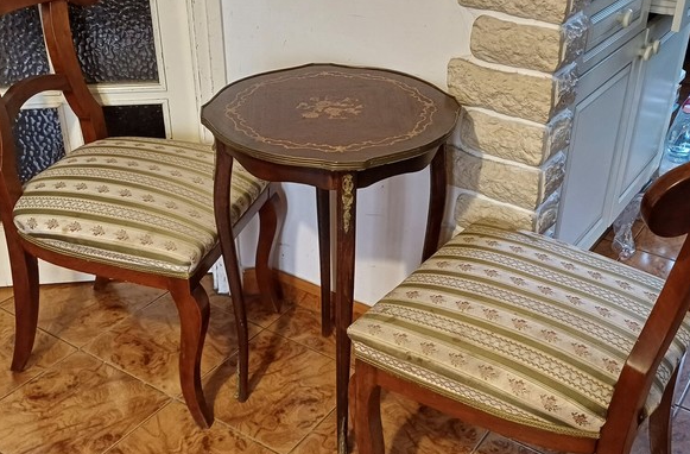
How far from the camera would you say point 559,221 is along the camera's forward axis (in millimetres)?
1870

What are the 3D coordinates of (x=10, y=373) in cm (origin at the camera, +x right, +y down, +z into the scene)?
(-79, 35, 192)

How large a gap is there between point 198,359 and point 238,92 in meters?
0.56

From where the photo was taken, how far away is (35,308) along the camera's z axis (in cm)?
186

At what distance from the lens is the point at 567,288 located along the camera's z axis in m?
1.34

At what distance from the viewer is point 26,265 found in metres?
1.79

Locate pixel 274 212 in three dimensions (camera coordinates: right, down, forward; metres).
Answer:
(-0.17, -0.04, 1.97)

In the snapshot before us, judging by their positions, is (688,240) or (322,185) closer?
(688,240)

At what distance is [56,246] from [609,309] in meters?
1.10

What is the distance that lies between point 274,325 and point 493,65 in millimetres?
929

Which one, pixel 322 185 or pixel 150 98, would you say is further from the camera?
pixel 150 98

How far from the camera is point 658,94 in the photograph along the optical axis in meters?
2.33

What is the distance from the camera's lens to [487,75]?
152 centimetres

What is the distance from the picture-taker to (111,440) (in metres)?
1.72

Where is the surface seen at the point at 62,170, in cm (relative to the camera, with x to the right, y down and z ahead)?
(-62, -12, 176)

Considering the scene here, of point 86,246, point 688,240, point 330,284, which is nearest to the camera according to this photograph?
point 688,240

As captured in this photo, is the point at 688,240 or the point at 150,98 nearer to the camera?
the point at 688,240

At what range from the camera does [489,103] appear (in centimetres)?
155

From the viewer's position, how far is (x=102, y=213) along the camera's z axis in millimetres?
1620

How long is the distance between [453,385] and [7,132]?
3.49 ft

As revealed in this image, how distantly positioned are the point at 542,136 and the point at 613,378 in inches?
20.9

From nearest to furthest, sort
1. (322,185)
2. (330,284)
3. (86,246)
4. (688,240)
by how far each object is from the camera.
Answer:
(688,240)
(322,185)
(86,246)
(330,284)

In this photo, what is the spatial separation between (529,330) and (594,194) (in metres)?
0.95
